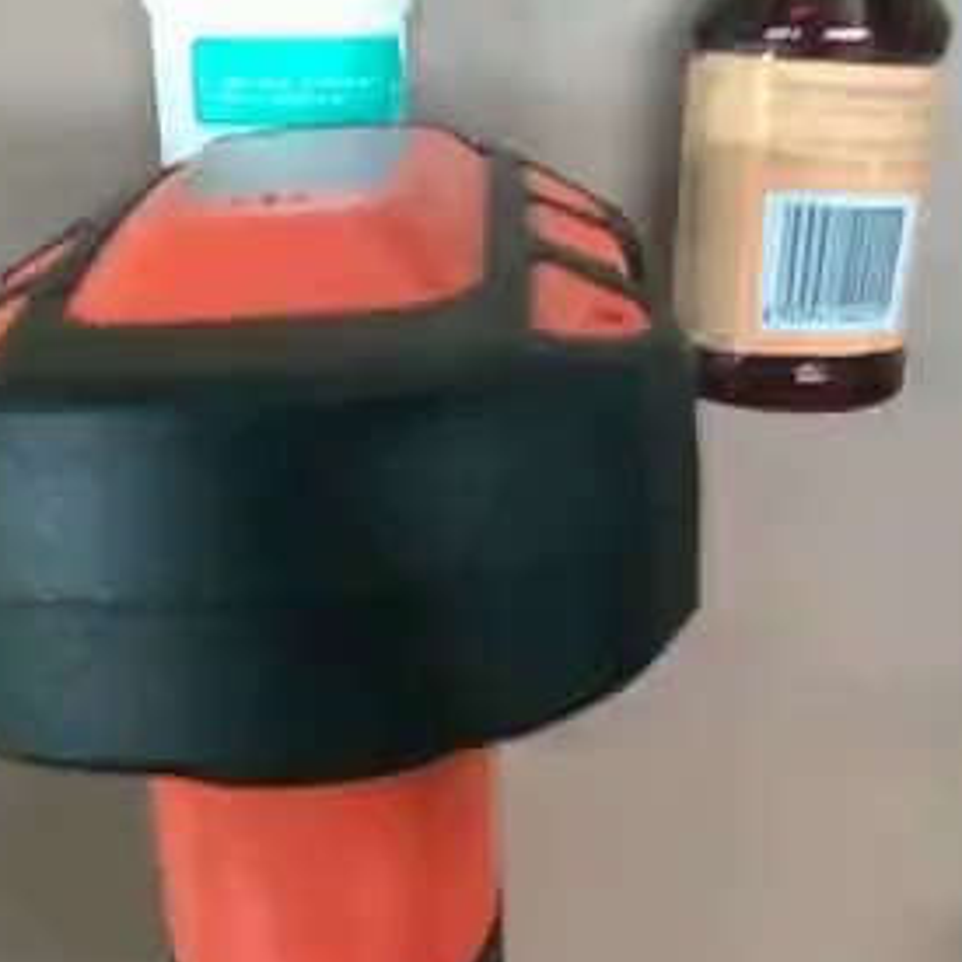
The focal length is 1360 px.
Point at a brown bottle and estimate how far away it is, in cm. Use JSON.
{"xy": [816, 176], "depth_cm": 22.2}
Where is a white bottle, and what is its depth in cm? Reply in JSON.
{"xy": [274, 8], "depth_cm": 21.6}
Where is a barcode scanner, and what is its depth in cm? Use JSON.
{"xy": [281, 508], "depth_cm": 7.5}
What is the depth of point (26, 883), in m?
0.353
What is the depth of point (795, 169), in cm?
22.3
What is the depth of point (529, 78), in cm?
25.6
